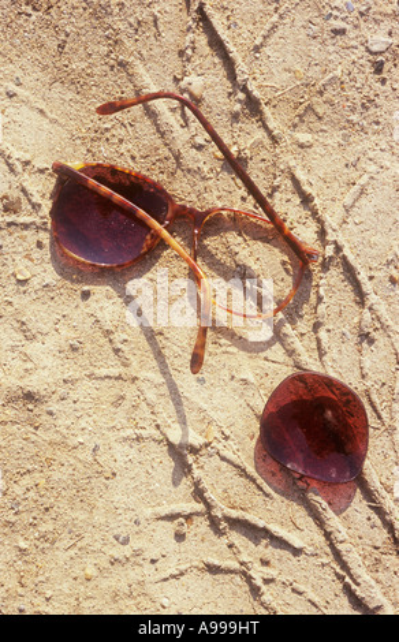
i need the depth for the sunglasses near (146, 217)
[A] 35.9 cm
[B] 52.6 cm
A

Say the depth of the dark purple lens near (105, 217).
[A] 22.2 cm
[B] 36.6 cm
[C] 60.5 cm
B

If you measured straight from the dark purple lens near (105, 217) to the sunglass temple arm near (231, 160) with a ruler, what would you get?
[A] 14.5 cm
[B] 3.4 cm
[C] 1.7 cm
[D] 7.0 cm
D

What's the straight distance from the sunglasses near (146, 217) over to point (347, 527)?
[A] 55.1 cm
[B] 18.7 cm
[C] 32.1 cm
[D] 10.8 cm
B

